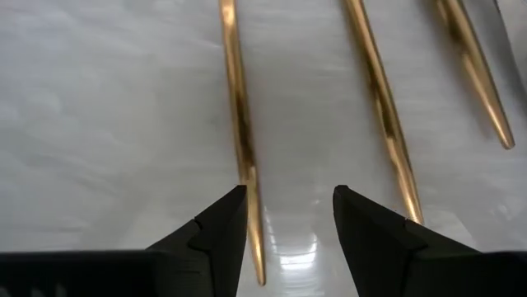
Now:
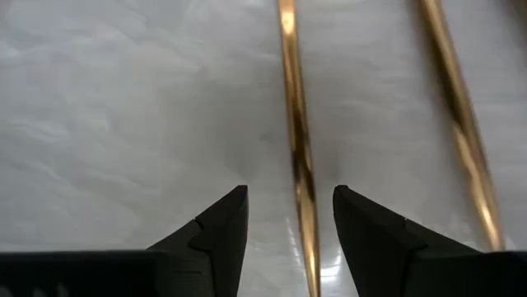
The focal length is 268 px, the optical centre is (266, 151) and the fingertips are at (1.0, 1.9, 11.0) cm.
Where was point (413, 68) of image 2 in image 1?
[344, 62]
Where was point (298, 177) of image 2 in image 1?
[245, 160]
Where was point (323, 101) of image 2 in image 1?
[264, 90]
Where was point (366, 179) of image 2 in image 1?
[306, 161]
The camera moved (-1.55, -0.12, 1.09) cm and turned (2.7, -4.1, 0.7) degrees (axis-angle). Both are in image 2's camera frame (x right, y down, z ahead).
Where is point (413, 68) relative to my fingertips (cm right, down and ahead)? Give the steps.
Match in image 1: (344, 62)
Lens distortion: small
Without the rotation = (344, 62) rotated by (-2.7, 4.1, -0.7) degrees = (363, 73)
Parallax in x = 363 - 413 = -50 px
Pixels from centre = 363 - 266 = 97 px
Depth = (focal length · move right - pixels from centre · move ahead) / parallax = (268 · (-1.55) - 97 · 1.09) / (-50) = (-415.4 - 105.73) / (-50) = -521.13 / (-50) = 10.4 cm
Right of the camera = (x - centre x) · depth / focal length = (413 - 266) · 10.4 / 268 = 5.7 cm
Down from the camera = (y - centre y) · depth / focal length = (68 - 151) · 10.4 / 268 = -3.2 cm
Offset = (right, down, depth) - fingertips = (5.7, -3.2, 10.4) - (1.0, 1.9, 11.0) = (4.7, -5.1, -0.6) cm
Would the fingertips close on that exact spot? no
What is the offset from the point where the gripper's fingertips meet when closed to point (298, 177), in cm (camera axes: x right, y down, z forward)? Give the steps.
Match in image 1: (245, 160)
Lens distortion: small
Without the rotation = (245, 160) rotated by (-2.7, 4.1, -0.7) degrees = (264, 173)
Parallax in x = 264 - 298 = -34 px
Pixels from centre = 264 - 266 = -2 px
Depth = (focal length · move right - pixels from centre · move ahead) / parallax = (268 · (-1.55) - (-2) · 1.09) / (-34) = (-415.4 - (-2.18)) / (-34) = -413.22 / (-34) = 12.2 cm
Right of the camera = (x - centre x) · depth / focal length = (298 - 266) · 12.2 / 268 = 1.5 cm
Down from the camera = (y - centre y) · depth / focal length = (177 - 151) · 12.2 / 268 = 1.2 cm
Offset = (right, down, depth) - fingertips = (1.5, 1.2, 12.2) - (1.0, 1.9, 11.0) = (0.5, -0.7, 1.2) cm
Would the fingertips close on that exact spot? maybe
